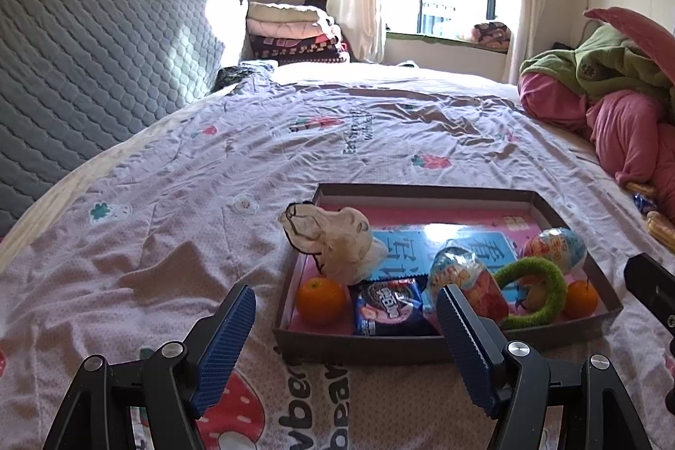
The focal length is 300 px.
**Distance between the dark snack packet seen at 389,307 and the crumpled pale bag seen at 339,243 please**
About 6.1 centimeters.

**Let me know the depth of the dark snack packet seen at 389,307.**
About 20.9 centimeters.

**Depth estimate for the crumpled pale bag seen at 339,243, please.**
About 22.9 centimeters.

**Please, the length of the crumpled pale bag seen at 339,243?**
About 8.1 centimeters.

